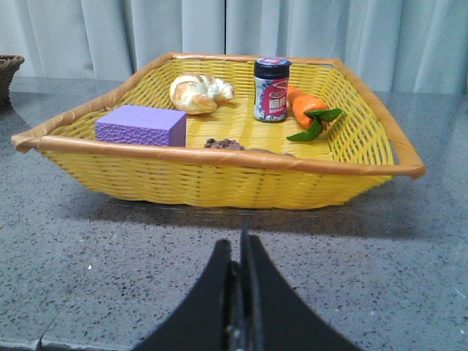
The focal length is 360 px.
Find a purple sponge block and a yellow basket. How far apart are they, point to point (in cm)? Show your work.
Purple sponge block: at (130, 124), depth ≈ 28.6 cm
Yellow basket: at (280, 175), depth ≈ 25.2 cm
Difference across the image ≈ 12.1 cm
Depth difference = 28.6 − 25.2 = 3.4 cm
Distance = √(difference across the image² + depth difference²) = √(12.1² + 3.4²) = 12.6 cm
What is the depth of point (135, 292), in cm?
22.2
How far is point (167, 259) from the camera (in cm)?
25.0
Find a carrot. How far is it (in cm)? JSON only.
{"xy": [303, 102], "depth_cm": 47.1}
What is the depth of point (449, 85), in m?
0.712
